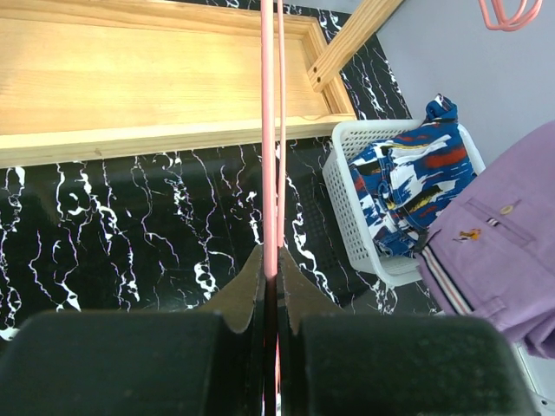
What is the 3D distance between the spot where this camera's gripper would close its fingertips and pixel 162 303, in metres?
0.339

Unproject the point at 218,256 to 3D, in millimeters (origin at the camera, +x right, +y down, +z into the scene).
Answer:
(-87, 66, 487)

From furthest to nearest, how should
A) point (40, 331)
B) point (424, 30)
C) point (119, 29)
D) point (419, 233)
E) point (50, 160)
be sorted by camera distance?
1. point (424, 30)
2. point (419, 233)
3. point (119, 29)
4. point (50, 160)
5. point (40, 331)

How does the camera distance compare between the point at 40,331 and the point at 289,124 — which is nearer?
the point at 40,331

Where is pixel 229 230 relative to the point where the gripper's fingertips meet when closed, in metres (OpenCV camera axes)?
(-0.072, 0.010, 0.359)

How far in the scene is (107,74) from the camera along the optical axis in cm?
49.6

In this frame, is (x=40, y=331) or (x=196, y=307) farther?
(x=196, y=307)

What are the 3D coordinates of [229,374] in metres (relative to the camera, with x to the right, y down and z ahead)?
(-0.007, 0.022, 0.044)

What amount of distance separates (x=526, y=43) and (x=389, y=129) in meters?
0.300

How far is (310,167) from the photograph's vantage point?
612 millimetres

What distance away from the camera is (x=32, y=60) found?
0.456 meters

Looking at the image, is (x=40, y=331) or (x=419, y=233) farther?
(x=419, y=233)

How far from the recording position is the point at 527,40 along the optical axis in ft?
1.971

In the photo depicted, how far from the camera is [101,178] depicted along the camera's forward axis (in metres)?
0.453

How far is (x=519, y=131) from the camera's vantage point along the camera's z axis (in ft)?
2.088

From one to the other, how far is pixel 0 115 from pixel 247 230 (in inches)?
13.83

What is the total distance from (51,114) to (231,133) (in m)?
0.241

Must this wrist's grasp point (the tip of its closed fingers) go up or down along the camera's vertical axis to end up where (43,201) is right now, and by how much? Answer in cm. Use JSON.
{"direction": "up", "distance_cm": 3.1}

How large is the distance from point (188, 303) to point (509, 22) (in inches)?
18.57

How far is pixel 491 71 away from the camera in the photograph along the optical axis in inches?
25.90

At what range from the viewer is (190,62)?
56.5cm

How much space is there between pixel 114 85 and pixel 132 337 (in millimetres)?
553

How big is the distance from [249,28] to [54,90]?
349 mm

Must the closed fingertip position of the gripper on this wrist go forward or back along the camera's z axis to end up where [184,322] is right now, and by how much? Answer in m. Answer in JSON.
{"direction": "back", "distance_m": 0.116}

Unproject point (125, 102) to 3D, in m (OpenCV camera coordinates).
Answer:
(-0.226, -0.160, 0.494)

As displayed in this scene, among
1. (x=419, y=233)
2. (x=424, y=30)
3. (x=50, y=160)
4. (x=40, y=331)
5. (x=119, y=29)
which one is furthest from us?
(x=424, y=30)

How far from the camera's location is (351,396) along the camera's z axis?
2.9cm
